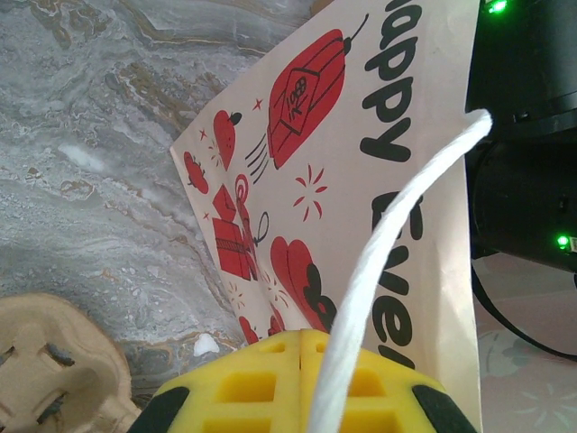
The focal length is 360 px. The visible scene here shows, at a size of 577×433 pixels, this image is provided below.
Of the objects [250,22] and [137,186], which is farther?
[250,22]

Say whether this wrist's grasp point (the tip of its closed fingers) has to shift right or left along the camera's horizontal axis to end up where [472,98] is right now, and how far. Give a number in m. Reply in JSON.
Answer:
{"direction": "right", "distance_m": 0.063}

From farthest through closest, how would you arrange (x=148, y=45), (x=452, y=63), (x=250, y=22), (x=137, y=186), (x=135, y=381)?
(x=250, y=22), (x=148, y=45), (x=137, y=186), (x=135, y=381), (x=452, y=63)

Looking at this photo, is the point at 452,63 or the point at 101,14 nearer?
the point at 452,63

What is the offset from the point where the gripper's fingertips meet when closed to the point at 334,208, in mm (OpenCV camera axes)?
(16, -38, 55)

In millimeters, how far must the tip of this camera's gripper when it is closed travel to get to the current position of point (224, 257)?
203

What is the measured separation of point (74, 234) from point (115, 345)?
9.3 centimetres

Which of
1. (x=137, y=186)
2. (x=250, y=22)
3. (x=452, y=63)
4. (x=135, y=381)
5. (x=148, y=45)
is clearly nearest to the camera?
(x=452, y=63)

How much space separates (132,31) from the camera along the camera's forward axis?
12.19 inches

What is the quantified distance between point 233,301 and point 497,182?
22.4 centimetres

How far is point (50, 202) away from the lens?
257 mm

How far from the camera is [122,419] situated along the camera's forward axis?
221mm

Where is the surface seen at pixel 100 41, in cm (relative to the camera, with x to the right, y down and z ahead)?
(-16.2, -14.7, 29.5)

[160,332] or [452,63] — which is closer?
[452,63]

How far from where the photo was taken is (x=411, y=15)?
0.12 meters

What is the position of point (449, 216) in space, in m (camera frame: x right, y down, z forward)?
(0.046, 0.000, 0.103)

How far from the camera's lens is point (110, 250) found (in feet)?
0.89

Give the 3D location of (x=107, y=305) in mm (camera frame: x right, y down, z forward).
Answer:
(-140, 67, 265)

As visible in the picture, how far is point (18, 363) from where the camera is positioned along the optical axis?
227 mm

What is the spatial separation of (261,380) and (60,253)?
247 mm

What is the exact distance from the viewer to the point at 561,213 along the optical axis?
4.85 inches

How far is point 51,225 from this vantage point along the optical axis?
256mm

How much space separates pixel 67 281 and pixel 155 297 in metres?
0.06

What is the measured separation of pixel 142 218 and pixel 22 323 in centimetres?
10.6

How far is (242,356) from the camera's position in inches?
2.94

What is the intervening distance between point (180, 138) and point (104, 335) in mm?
162

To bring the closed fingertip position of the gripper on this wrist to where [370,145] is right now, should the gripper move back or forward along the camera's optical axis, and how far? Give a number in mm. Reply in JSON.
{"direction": "forward", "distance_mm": 39}
